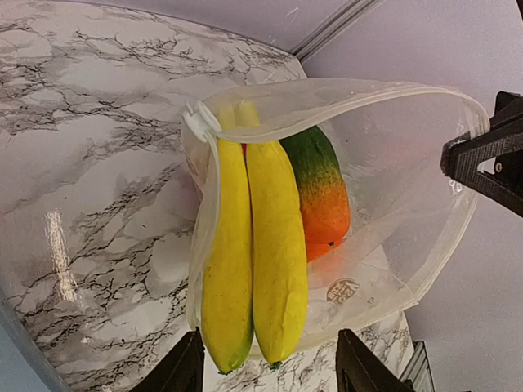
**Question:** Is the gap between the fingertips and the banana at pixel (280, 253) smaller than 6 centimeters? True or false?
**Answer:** true

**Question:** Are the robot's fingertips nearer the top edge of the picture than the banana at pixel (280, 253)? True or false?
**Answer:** false

